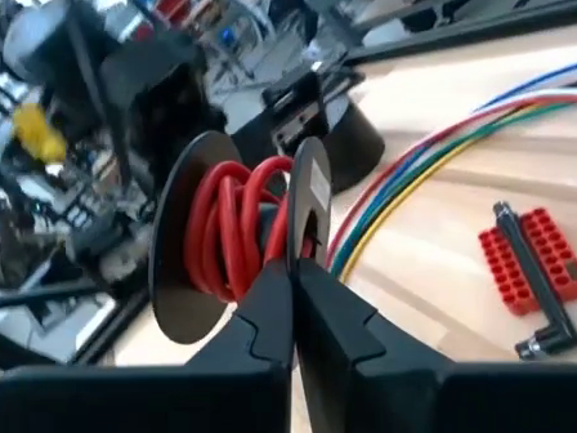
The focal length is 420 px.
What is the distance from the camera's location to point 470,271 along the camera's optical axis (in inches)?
12.50

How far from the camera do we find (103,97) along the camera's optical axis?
244 mm

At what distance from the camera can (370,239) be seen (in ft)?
1.366

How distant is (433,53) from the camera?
0.578 m

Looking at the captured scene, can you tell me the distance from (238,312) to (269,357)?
0.053 ft

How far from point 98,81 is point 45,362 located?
569 mm

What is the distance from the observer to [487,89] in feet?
1.472

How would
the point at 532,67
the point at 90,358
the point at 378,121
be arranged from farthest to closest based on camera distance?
the point at 90,358, the point at 378,121, the point at 532,67

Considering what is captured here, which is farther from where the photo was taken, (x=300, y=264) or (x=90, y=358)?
(x=90, y=358)

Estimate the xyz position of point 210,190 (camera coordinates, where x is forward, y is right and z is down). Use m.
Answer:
(0.126, -0.024, -0.008)

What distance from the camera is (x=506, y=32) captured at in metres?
0.481

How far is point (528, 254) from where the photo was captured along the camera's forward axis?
27.4 centimetres

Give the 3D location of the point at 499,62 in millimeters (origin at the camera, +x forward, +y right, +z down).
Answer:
(466, 224, -165)

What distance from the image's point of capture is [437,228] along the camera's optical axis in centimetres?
36.7

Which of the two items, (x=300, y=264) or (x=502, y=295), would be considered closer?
(x=300, y=264)

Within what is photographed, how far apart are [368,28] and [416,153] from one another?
185.1 cm

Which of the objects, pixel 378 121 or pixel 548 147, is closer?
pixel 548 147

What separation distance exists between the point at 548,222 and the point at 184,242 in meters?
0.261

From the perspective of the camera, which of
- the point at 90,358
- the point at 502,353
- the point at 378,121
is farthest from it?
the point at 90,358

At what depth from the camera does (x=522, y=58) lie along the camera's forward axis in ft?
1.455

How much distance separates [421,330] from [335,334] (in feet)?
0.865

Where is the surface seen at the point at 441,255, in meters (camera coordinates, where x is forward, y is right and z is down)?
(0.344, 0.120, 0.031)

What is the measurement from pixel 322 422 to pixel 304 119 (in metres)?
0.229
